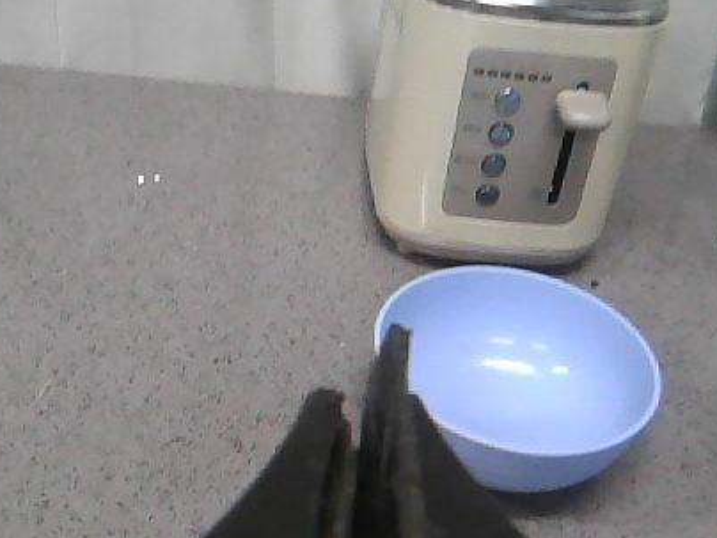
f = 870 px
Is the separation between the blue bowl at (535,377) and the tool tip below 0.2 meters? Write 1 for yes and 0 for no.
0
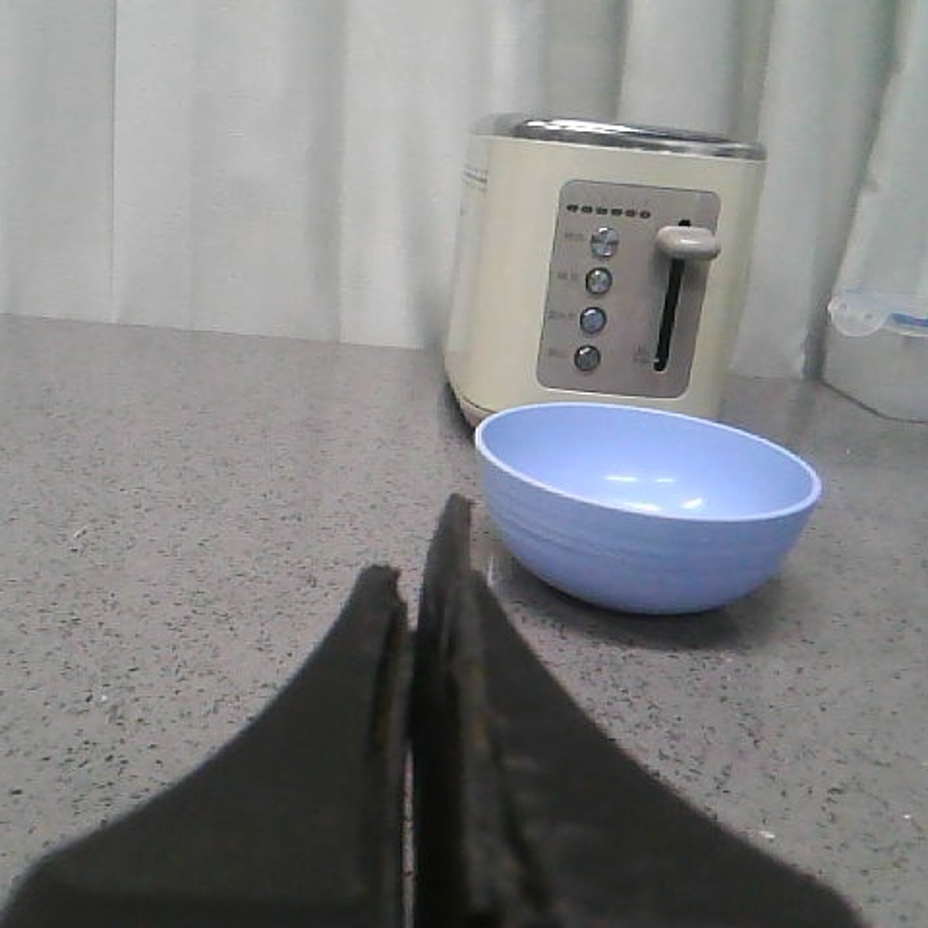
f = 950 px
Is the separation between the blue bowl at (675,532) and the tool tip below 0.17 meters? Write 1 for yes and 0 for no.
0
